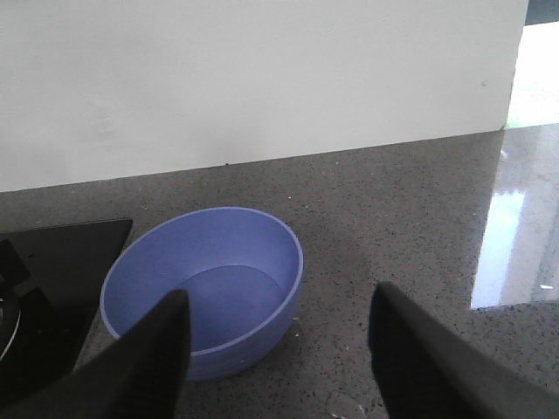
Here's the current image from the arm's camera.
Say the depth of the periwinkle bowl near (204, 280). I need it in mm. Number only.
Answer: 392
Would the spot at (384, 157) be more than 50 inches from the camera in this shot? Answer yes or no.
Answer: no
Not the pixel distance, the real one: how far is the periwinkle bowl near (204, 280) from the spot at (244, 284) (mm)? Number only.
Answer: 38
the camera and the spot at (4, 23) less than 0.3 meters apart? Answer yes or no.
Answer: no
